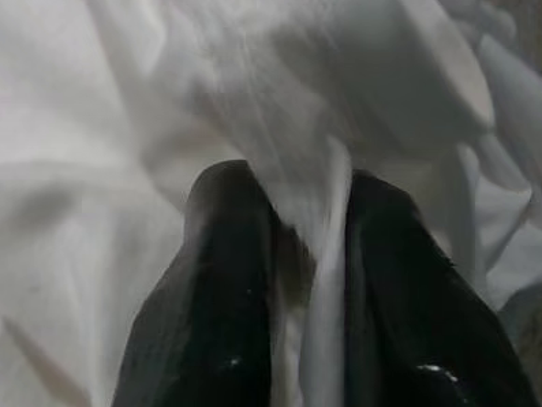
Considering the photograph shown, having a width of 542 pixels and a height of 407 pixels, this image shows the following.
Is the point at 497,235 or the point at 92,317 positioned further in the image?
the point at 497,235

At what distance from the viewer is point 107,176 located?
0.337 ft

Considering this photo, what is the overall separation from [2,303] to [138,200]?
29mm

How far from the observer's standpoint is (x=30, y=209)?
10.1 centimetres

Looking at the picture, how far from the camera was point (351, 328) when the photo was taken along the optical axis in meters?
0.070

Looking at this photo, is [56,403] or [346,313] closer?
[346,313]

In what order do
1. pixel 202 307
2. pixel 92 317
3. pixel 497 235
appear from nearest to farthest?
pixel 202 307, pixel 92 317, pixel 497 235

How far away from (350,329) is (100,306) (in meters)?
0.044

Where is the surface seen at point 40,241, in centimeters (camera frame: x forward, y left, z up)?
(9.9, 4.2, -0.7)

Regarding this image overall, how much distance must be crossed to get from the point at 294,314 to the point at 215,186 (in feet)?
0.069

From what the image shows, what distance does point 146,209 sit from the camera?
99 mm

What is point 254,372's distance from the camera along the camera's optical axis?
6.0 cm

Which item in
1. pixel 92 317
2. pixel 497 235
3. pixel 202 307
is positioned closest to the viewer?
pixel 202 307

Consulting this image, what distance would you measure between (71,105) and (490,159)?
0.123 meters

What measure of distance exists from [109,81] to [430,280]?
0.229 ft

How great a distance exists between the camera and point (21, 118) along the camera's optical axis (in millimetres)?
109

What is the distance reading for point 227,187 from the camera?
0.231 ft

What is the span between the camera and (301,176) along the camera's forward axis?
0.072m

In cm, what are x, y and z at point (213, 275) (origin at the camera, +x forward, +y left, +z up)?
(6.5, 0.7, -0.8)

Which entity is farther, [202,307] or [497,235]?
[497,235]

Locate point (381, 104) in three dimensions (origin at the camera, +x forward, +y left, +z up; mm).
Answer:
(81, -16, 15)

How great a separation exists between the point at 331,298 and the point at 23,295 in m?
0.056

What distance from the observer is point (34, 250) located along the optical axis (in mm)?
99
